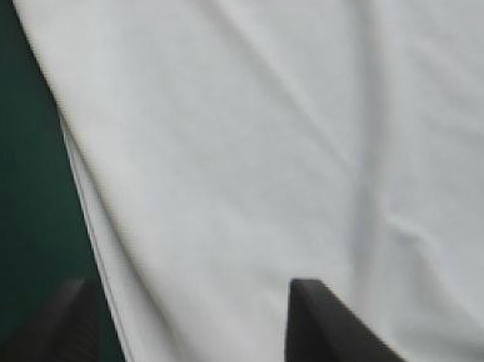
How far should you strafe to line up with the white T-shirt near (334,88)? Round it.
Best guess: 7 cm to the right.

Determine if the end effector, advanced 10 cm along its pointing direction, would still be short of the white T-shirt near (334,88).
Yes.

